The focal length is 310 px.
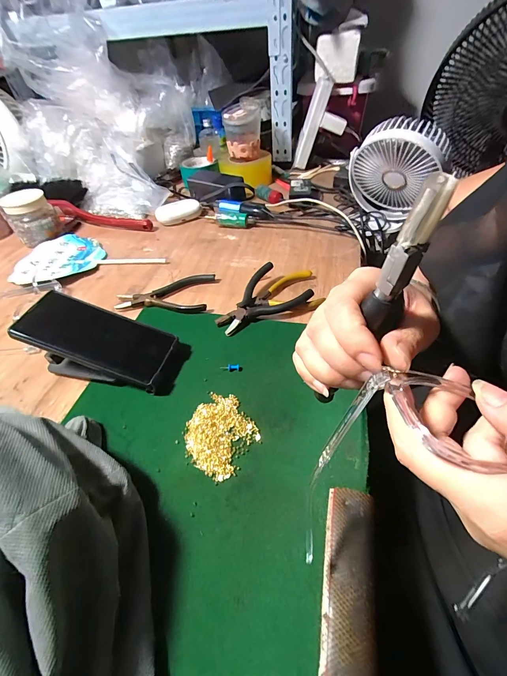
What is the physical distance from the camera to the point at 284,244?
538 millimetres

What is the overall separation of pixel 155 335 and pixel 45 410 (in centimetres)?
14.5

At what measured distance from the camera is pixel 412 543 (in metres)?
0.317

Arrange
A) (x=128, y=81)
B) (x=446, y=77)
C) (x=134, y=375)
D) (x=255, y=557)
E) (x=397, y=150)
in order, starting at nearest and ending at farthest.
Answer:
(x=255, y=557) → (x=134, y=375) → (x=397, y=150) → (x=446, y=77) → (x=128, y=81)

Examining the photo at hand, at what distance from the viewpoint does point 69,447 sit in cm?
25.8

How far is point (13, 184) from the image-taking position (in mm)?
694

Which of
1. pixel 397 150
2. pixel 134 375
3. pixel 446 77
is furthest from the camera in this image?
pixel 446 77

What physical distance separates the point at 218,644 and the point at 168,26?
3.109ft

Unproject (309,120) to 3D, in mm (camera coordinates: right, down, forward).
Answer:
(127, -494, 696)

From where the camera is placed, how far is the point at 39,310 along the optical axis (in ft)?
1.136

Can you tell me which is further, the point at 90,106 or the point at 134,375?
the point at 90,106

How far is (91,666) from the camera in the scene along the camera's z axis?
0.183 metres

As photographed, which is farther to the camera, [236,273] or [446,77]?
[446,77]

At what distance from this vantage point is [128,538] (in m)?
0.240

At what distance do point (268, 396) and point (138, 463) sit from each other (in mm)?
145

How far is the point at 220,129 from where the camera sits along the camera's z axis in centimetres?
74.3

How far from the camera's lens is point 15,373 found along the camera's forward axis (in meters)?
0.381

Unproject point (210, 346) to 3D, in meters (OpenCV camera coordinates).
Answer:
(-0.055, 0.011, 0.388)

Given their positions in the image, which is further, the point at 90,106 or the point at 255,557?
the point at 90,106

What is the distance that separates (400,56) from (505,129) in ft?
1.385

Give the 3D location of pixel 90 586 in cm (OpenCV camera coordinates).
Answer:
(-10.7, 16.3, 20.0)

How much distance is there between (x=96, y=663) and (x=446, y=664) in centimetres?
28.7

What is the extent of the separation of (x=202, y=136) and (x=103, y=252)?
0.440 meters
